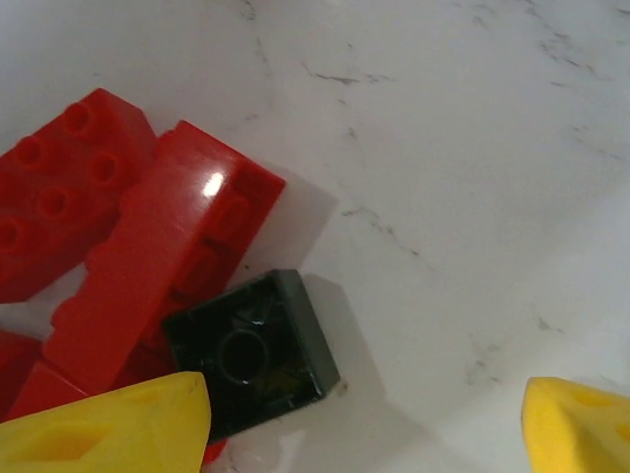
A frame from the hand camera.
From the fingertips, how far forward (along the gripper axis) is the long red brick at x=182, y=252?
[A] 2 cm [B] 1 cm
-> [A] 2 cm
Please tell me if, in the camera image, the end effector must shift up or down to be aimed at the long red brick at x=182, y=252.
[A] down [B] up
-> [B] up
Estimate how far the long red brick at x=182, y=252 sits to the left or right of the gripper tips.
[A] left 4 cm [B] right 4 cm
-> [A] left 4 cm
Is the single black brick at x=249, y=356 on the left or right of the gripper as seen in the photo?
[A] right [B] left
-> [B] left
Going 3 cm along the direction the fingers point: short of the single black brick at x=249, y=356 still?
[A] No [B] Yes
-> [A] No
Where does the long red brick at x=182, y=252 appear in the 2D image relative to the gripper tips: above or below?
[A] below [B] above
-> [B] above
